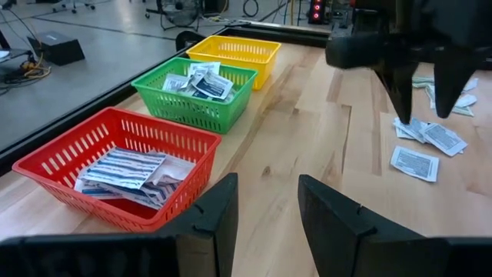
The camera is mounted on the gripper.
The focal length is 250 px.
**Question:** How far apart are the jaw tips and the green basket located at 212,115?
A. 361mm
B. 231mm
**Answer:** B

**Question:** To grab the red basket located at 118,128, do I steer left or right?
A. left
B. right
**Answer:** A

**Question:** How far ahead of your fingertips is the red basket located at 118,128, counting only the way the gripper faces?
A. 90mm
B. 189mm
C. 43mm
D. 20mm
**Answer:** B

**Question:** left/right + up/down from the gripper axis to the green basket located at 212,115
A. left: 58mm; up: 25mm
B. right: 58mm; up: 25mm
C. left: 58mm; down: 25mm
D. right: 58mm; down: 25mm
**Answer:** C

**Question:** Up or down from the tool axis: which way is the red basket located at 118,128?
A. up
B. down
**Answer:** B

